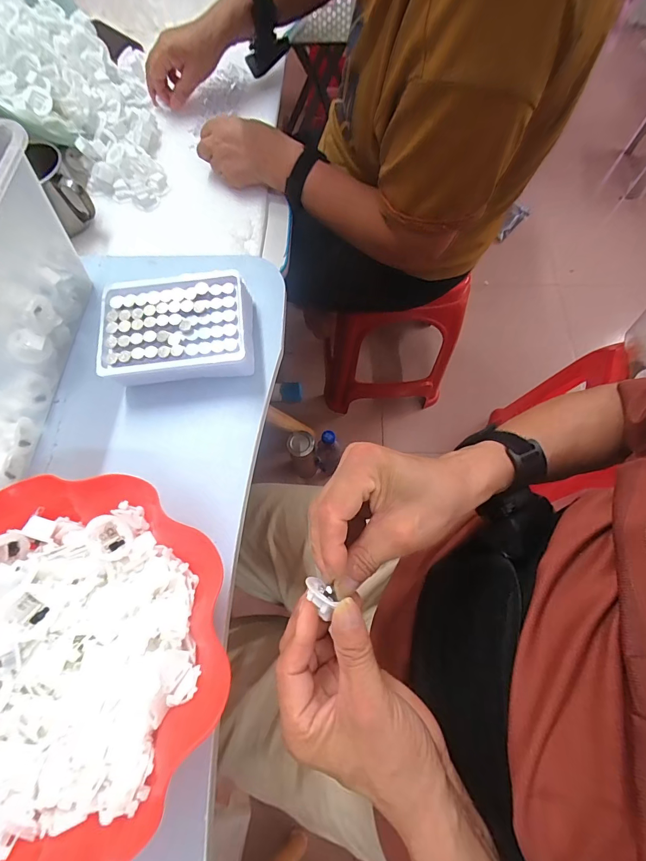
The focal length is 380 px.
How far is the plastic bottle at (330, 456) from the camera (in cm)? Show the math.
Endpoints: (328, 430), (328, 476)
Physical size ≈ 11.5 cm
Apparent size = 476 − 430 = 46 px
Distance from the camera = focal length × physical size / apparent size = 380 × 11.5 / 46 = 95.0 cm
